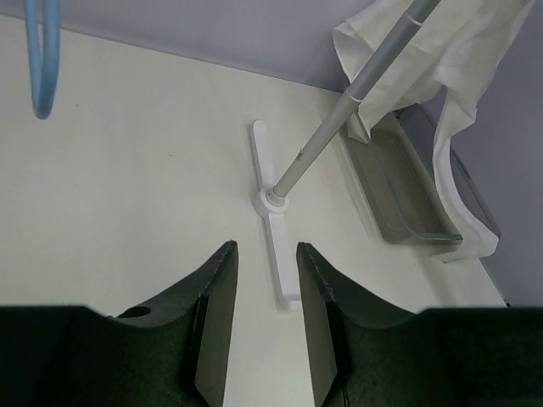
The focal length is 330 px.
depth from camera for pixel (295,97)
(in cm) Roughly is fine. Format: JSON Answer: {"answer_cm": 81}
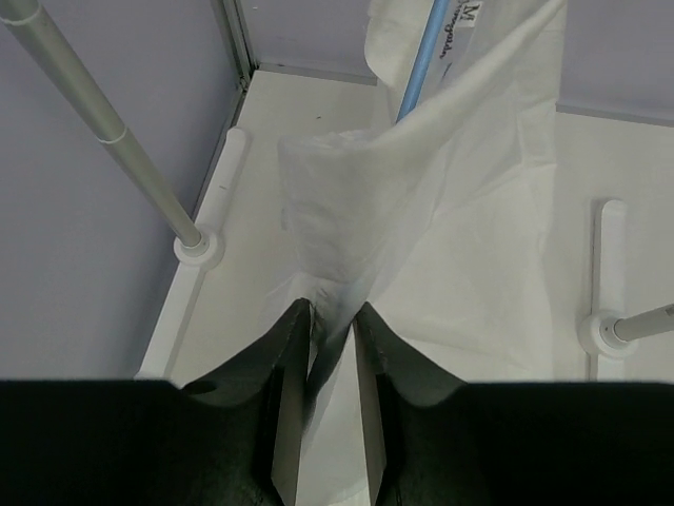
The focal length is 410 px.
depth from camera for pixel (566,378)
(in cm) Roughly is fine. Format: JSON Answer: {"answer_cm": 49}
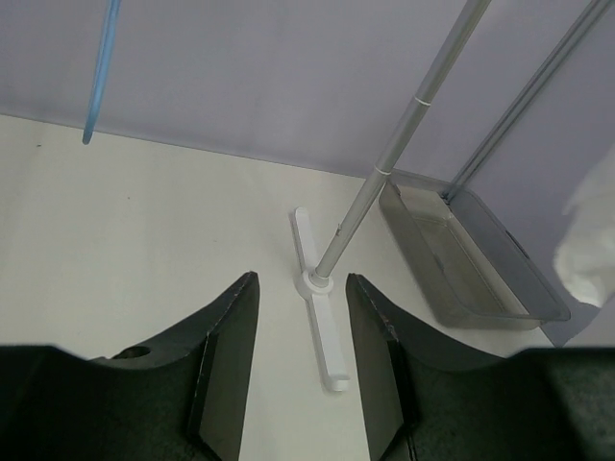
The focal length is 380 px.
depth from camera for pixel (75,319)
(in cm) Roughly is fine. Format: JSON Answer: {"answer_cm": 45}
